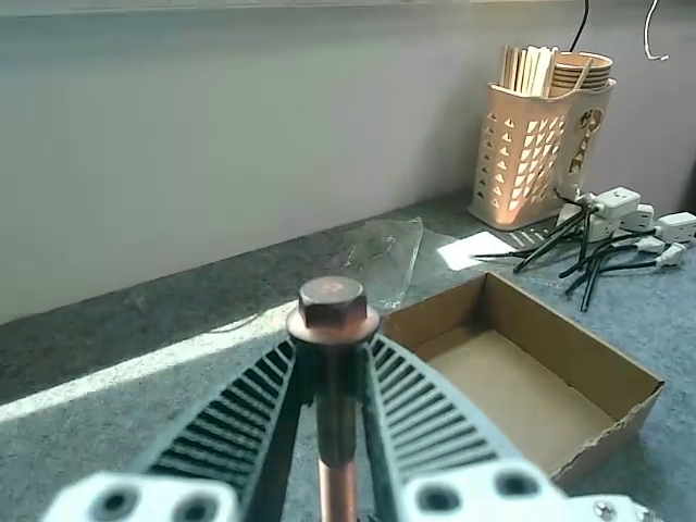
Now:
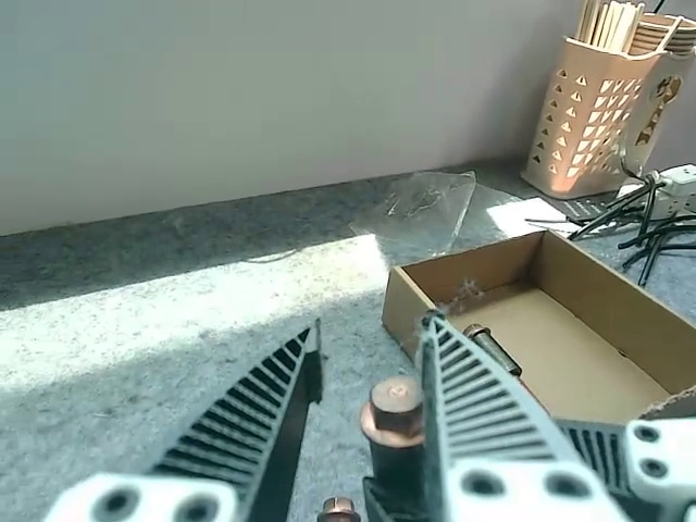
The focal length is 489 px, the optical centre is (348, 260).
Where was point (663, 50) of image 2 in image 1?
[580, 88]
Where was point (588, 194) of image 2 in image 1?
[532, 222]
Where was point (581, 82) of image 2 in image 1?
[509, 124]
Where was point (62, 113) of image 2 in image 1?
[16, 212]
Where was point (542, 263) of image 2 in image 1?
[488, 305]
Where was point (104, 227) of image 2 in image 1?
[67, 313]
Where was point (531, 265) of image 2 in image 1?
[478, 307]
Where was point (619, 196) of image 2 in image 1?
[558, 223]
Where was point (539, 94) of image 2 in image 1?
[475, 132]
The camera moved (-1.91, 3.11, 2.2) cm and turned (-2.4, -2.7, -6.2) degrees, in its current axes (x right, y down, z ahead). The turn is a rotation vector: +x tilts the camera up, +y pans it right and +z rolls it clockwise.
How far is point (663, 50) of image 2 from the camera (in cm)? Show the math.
Match in image 1: (580, 88)
Lens distortion: small
With the camera's turn undone = (580, 88) rotated by (2.4, 2.7, 6.2) degrees = (632, 89)
Parallax in y = 89 - 50 = 39 px
Pixels from centre = 89 - 260 = -171 px
Depth = (focal length * move down - pixels from centre * move ahead) / parallax = (489 * 3.11 - (-171) * 2.2) / 39 = (1520.79 - (-376.2)) / 39 = 1896.99 / 39 = 48.6 cm
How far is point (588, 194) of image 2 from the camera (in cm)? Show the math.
Match in image 1: (532, 222)
Lens distortion: small
With the camera's turn undone = (532, 222) rotated by (2.4, 2.7, 6.2) degrees = (564, 222)
Parallax in y = 222 - 194 = 28 px
Pixels from centre = 222 - 260 = -38 px
Depth = (focal length * move down - pixels from centre * move ahead) / parallax = (489 * 3.11 - (-38) * 2.2) / 28 = (1520.79 - (-83.6)) / 28 = 1604.39 / 28 = 57.3 cm
